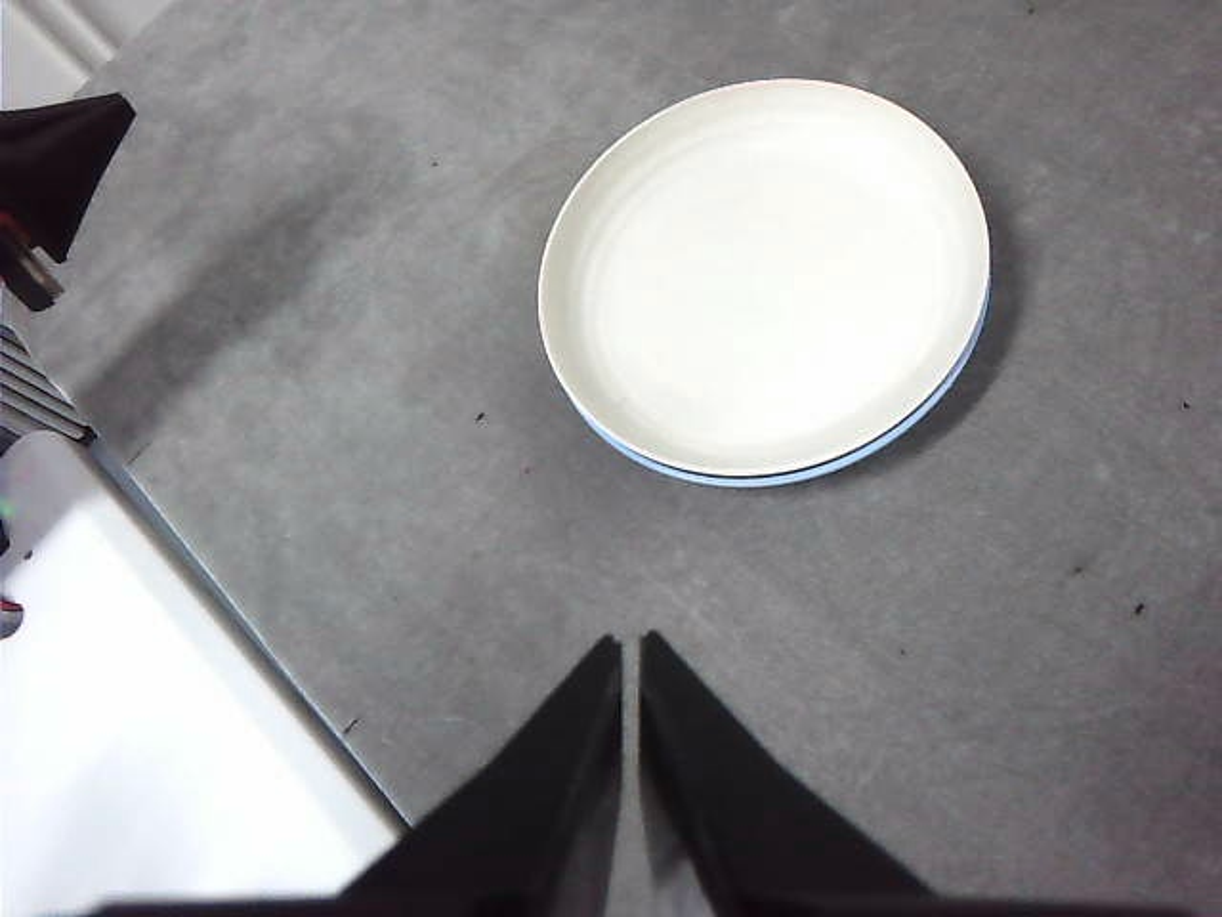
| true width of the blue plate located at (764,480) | 21 centimetres |
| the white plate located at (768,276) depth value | 42 centimetres |
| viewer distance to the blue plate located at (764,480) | 37 centimetres |
